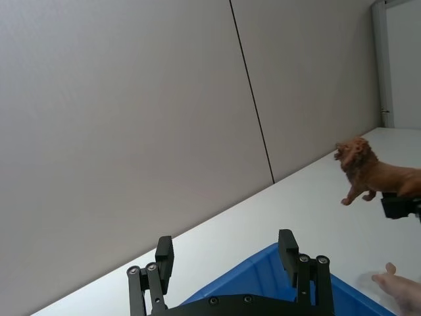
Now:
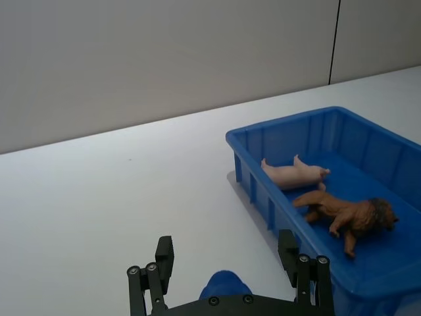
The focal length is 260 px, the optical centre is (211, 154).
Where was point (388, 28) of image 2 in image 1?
[308, 122]
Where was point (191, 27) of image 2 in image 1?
[119, 175]
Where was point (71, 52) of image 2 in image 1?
out of view
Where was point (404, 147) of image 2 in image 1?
[357, 303]
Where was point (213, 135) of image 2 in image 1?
hidden
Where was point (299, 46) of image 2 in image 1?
[234, 159]
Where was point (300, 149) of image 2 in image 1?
hidden
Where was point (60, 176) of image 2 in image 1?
out of view
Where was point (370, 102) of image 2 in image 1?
[315, 200]
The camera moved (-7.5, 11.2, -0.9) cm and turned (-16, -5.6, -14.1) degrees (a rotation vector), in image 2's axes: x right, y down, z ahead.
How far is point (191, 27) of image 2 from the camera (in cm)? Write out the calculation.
In image 1: (119, 175)
Lens distortion: small
Corrected for the turn = (119, 175) rotated by (16, 5.6, 14.1) degrees = (151, 83)
Disparity in y = 83 - 27 = 56 px
Pixels from centre = 83 - 154 = -71 px
Depth = (focal length * move down - pixels from centre * move ahead) / disparity = (260 * 11.2 - (-71) * (-0.9)) / 56 = (2912 - 63.9) / 56 = 2848.1 / 56 = 50.9 cm
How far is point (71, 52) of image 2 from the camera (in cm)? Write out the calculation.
In image 1: out of view, so can't triangulate
Estimated depth: about 46.3 cm
